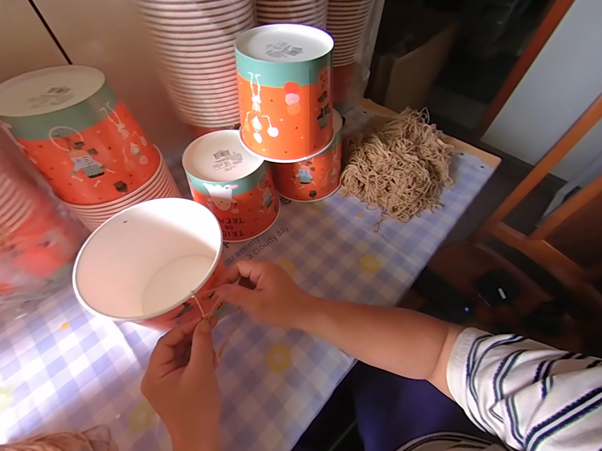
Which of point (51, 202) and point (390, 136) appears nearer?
point (51, 202)

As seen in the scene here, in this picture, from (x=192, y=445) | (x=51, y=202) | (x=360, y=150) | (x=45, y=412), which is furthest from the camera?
(x=360, y=150)

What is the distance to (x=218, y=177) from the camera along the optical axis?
398 mm

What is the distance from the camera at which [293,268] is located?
44.8 cm

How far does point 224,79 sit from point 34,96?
24.3cm

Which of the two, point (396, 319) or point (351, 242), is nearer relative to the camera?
point (396, 319)

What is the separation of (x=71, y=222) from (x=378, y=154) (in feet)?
1.873

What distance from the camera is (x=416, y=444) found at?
0.415 meters

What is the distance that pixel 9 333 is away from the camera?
0.385 meters

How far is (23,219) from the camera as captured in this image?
13.23 inches

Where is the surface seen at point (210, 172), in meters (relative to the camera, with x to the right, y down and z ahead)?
(-0.141, -0.083, 0.409)

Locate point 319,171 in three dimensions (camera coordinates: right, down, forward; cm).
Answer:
(3.5, -10.3, 49.6)

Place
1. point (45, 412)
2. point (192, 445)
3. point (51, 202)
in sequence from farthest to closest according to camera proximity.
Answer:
point (51, 202) → point (45, 412) → point (192, 445)

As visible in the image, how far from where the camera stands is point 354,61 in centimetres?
63.9

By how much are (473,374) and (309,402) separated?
0.650ft

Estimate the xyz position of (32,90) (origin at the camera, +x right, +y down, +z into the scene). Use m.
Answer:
(-0.350, -0.176, 0.342)

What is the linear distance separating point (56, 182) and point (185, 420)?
1.175ft

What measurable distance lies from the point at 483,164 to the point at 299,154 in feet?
1.656

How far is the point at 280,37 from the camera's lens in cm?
37.6

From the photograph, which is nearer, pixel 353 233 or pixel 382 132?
pixel 353 233

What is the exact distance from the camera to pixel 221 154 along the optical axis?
438mm

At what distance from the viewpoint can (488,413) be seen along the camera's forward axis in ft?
0.891

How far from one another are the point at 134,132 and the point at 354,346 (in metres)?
0.436
